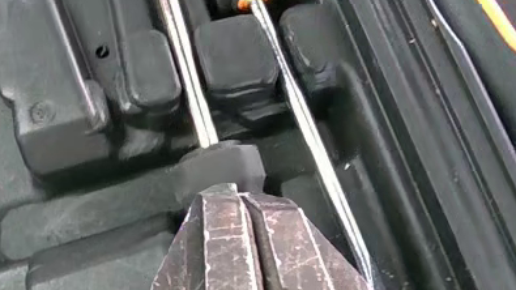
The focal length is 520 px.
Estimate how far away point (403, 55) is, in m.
0.121
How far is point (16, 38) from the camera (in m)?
0.128
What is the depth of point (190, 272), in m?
0.075
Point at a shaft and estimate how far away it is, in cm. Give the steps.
Location: (298, 106)
Opposite edges: (254, 0), (373, 284)
Span in the image = sqrt((373 - 254)^2 + (284 - 0)^2) = 308 px
Physical span: about 7.7 cm
Depth = focal length * physical span / span in the image = 520 * 7.7 / 308 = 13.0 cm
